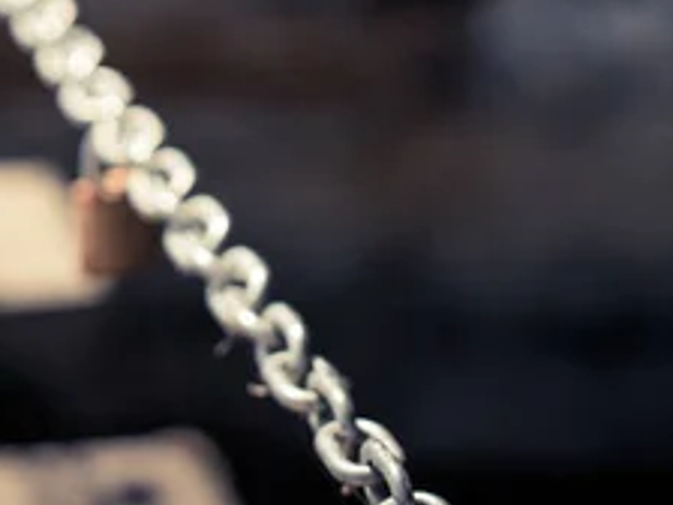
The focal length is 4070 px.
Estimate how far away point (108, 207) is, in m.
1.052
